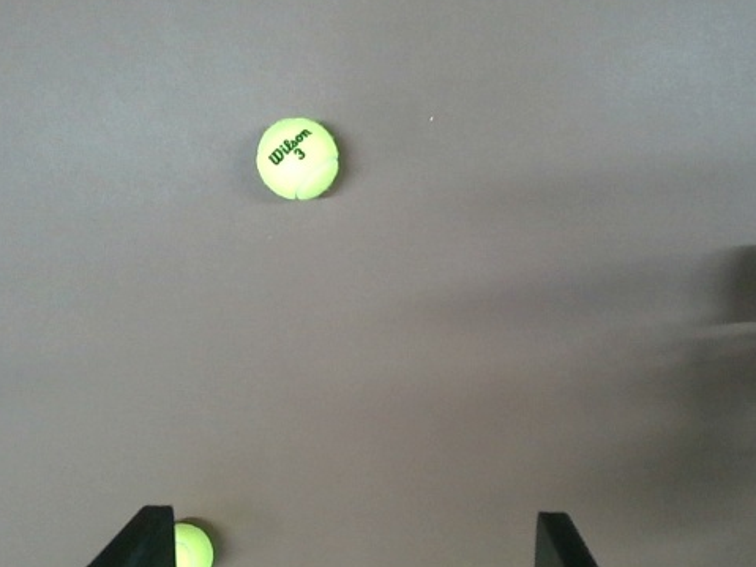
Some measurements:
the tennis ball at (x=297, y=150) physical width: 0.065m.
